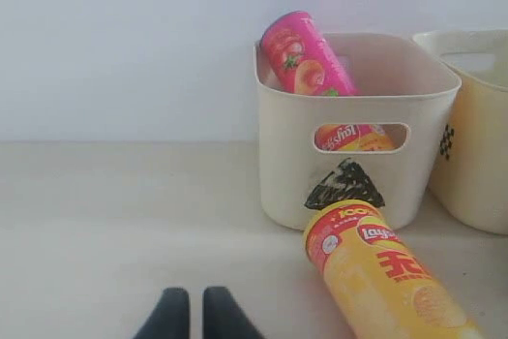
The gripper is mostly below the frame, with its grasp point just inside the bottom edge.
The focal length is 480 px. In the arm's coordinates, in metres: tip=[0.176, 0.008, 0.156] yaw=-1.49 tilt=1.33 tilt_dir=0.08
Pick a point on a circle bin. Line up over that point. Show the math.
Circle bin: at (424, 101)
Spot straight below the gripper: below the image
Offset right in the image ≈ 0.174 m
Offset up in the image ≈ 0.279 m
Image right, in the arm's axes = (cos(yaw), sin(yaw)) = (cos(-1.49), sin(-1.49)) = (0.081, -0.997)
Image up, in the arm's axes = (-sin(yaw), cos(yaw)) = (0.997, 0.081)
Move = offset right × image right + offset up × image up = 0.174 × (0.081, -0.997) + 0.279 × (0.997, 0.081) = (0.292, -0.151) m
New position = tip + move = (0.176, 0.008) + (0.292, -0.151) = (0.468, -0.143) m
Distance to move = √(0.292² + (-0.151)²) = 0.329 m
Lined up before moving (within 0.02 m)? 0.329 ≥ 0.02, so no
